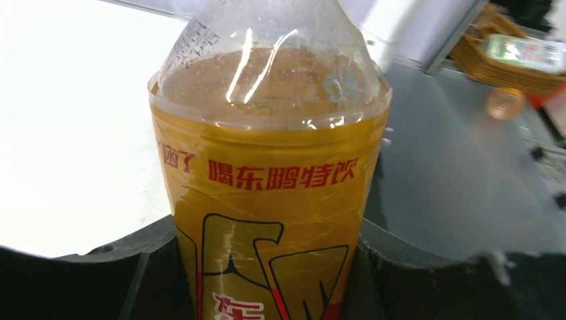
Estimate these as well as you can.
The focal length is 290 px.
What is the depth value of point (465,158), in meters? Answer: 0.59 m
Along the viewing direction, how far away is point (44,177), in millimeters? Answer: 399 mm
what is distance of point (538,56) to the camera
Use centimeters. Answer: 70 cm
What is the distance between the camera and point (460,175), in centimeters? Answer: 56 cm
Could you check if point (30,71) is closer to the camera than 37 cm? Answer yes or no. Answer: no
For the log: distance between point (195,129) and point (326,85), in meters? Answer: 0.03 m
